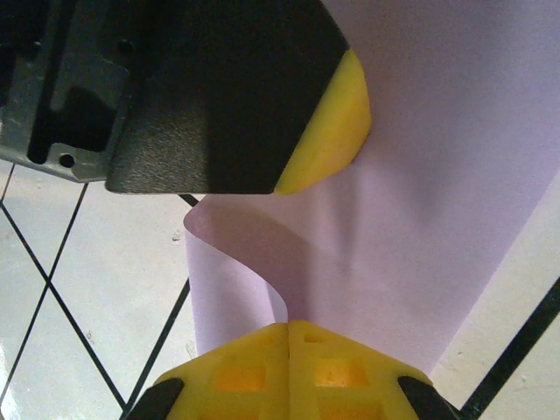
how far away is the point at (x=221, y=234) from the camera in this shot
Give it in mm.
~131 mm.
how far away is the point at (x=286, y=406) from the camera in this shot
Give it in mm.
~56 mm.
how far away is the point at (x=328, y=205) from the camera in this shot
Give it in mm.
~112 mm.
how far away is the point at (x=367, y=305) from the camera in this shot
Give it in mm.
~102 mm.
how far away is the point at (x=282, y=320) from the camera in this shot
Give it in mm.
~115 mm.
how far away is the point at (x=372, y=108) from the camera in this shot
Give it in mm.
~107 mm.
